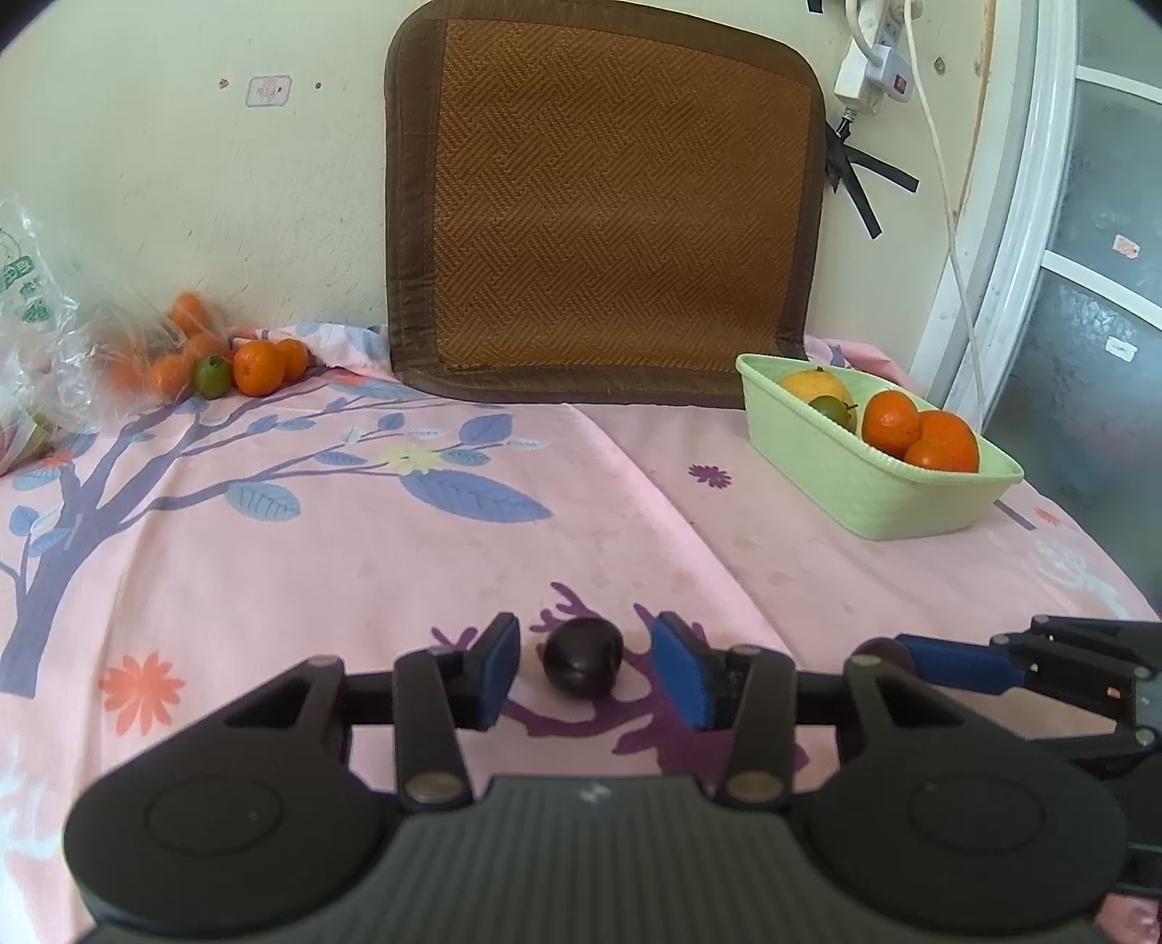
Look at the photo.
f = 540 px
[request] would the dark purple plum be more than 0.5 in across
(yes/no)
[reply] yes
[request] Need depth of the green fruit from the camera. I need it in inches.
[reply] 10.9
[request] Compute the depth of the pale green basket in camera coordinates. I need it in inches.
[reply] 9.9
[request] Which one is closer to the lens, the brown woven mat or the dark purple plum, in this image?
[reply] dark purple plum
